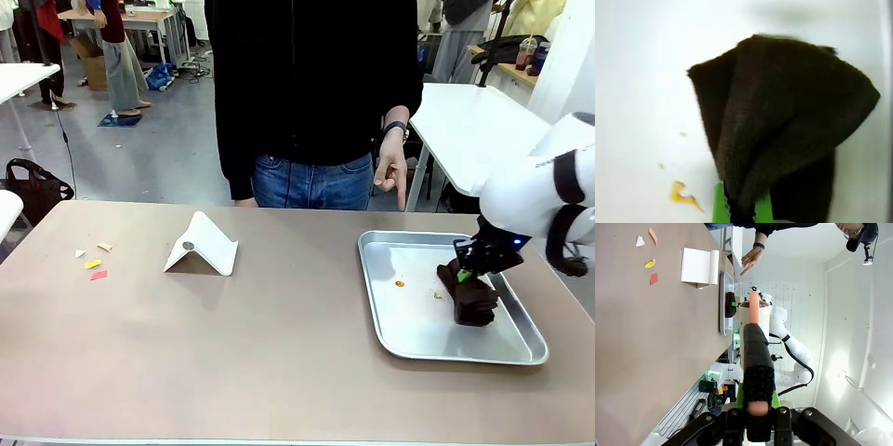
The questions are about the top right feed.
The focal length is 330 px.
Can you tell how far the cloth at (783, 110) is from the camera? I need it in millimeters. Tell me briefly.
Answer:
Close to 135 mm.
I'd like the distance from the camera to pixel (750, 61). I need it in millimeters. Tell me briefly.
Answer:
Its depth is about 138 mm.
In this photo, does pixel (667, 150) lie less than 300 mm from the point the shot was taken from? Return a boolean.
Answer:
true
Camera-to-pixel (827, 43) range? I need it in millimeters. Tell me briefly.
Answer:
Depth: 169 mm.
